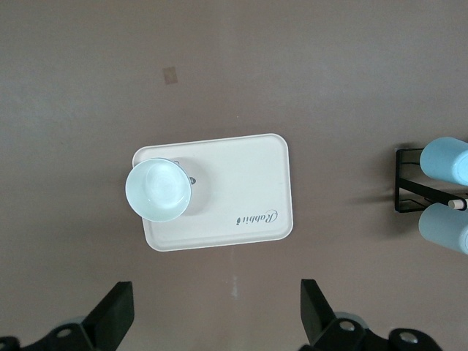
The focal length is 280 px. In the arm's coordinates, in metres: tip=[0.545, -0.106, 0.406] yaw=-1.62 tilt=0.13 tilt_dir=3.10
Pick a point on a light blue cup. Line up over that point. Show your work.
Light blue cup: at (444, 157)
Going straight down, the gripper lands at: (230, 165)
Gap right in the picture ≈ 0.336 m
Gap up in the picture ≈ 0.029 m
Picture right, in the arm's axes = (cos(yaw), sin(yaw)) = (cos(-1.62), sin(-1.62)) = (-0.049, -0.999)
Picture up, in the arm's axes = (-sin(yaw), cos(yaw)) = (0.999, -0.049)
Move = gap right · picture right + gap up · picture up = 0.336 · (-0.049, -0.999) + 0.029 · (0.999, -0.049) = (0.013, -0.337) m
Target = tip + move = (0.545, -0.106) + (0.013, -0.337) = (0.558, -0.443) m
Distance to move = √(0.013² + (-0.337)²) = 0.337 m
Lined up before the move (within 0.02 m)? 0.337 ≥ 0.02, so no
